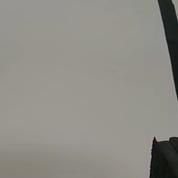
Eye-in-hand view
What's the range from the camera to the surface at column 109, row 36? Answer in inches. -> 16.4 in
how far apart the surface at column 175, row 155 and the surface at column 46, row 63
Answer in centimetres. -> 27.7 cm
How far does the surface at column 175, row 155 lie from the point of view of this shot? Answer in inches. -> 4.6 in
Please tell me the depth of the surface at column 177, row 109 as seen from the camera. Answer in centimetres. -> 35.3 cm
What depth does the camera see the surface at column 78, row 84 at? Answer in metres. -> 0.363 m
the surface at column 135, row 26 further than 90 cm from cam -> no
